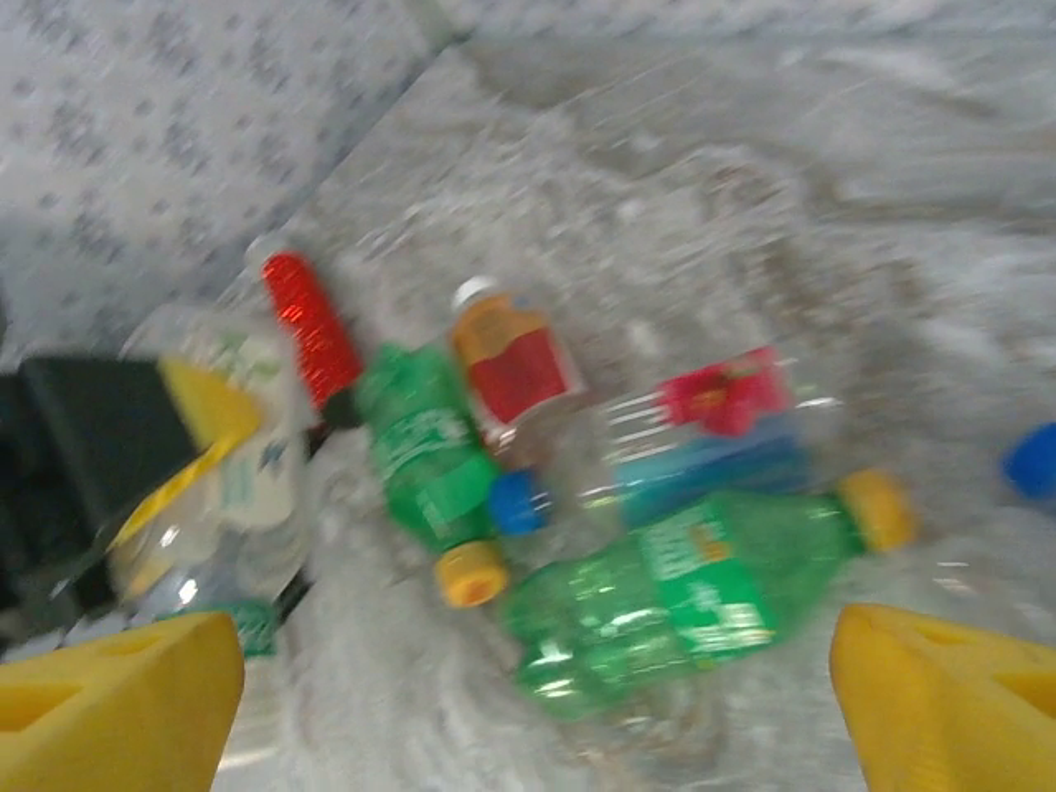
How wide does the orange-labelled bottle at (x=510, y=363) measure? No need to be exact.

~5 cm

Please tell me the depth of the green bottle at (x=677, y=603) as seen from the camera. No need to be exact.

~23 cm

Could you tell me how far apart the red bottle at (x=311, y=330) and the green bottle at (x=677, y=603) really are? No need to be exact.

~33 cm

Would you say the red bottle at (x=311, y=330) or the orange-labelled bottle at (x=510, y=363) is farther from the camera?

the red bottle

